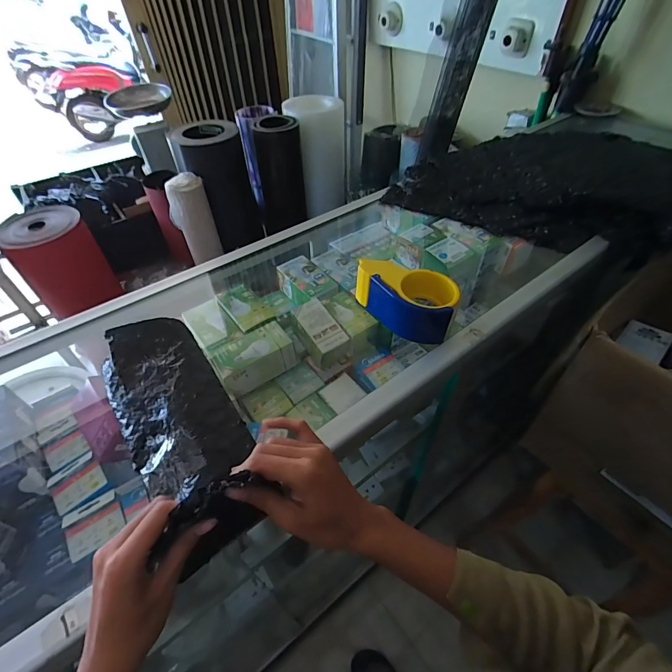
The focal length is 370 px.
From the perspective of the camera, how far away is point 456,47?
91.5 centimetres

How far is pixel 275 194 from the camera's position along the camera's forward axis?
1.485 meters

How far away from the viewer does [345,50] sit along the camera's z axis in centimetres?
173.0

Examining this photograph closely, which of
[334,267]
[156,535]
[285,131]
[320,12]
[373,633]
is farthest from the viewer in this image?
[373,633]

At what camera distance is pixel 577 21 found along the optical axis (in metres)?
1.111

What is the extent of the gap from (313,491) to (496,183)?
74.3cm

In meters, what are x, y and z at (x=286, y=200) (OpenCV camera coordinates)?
(-0.202, -0.553, 1.495)

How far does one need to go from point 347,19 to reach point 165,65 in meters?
1.063

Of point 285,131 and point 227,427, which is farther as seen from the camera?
point 285,131

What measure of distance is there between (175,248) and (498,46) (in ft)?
4.683

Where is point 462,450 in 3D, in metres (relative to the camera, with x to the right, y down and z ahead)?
(0.452, 0.410, 1.306)

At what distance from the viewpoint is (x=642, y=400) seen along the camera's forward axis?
1.727 feet

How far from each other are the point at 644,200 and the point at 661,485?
0.549m

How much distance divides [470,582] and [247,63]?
2916 millimetres

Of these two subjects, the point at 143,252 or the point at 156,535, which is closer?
the point at 156,535

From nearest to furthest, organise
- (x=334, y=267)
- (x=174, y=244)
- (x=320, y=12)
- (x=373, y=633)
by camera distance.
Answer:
1. (x=334, y=267)
2. (x=174, y=244)
3. (x=320, y=12)
4. (x=373, y=633)

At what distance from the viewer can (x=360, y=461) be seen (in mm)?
857

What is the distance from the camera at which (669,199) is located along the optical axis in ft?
2.413

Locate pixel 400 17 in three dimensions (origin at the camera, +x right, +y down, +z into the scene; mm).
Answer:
(271, -1352, 1551)

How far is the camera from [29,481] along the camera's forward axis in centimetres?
46.9

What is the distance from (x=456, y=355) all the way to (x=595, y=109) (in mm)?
1320

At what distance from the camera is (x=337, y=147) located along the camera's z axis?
5.237ft

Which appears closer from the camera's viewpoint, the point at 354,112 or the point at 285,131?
the point at 285,131
